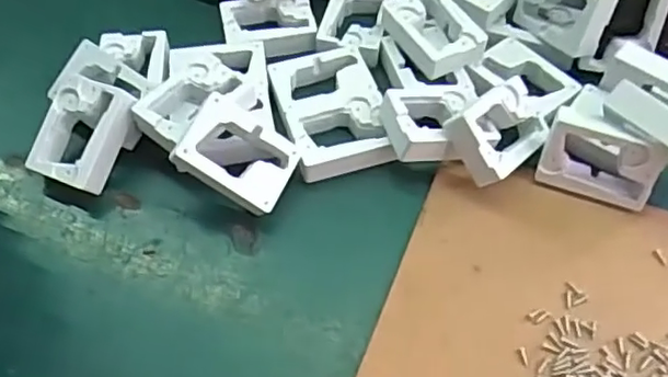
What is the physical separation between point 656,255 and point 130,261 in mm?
266

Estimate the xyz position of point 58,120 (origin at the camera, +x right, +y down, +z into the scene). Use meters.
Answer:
(-0.149, -0.037, 0.361)

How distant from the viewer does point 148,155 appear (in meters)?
0.379

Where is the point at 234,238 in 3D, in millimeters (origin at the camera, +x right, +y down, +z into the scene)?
(-52, 26, 349)

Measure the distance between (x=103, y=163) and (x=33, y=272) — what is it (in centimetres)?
6.5

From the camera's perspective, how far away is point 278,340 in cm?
31.4

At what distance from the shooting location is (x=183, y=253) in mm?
341

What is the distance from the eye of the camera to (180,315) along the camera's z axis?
318mm

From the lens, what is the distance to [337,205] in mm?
362

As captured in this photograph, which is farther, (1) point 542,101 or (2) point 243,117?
(1) point 542,101

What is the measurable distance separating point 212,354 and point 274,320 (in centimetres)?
3.2

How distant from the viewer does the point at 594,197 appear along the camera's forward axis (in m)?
0.356

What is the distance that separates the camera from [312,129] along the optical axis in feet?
1.254

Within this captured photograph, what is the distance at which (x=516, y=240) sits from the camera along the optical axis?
342mm

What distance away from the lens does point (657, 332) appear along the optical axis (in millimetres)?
316

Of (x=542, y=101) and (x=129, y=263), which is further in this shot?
(x=542, y=101)

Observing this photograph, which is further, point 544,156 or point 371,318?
point 544,156

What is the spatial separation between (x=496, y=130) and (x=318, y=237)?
4.46 inches

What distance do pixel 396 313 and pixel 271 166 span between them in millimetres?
99

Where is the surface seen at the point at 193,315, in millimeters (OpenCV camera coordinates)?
(-67, 60, 318)

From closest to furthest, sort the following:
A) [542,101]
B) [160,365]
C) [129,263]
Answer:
1. [160,365]
2. [129,263]
3. [542,101]

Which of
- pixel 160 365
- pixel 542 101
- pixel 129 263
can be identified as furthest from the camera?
pixel 542 101

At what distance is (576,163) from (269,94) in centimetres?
17.5
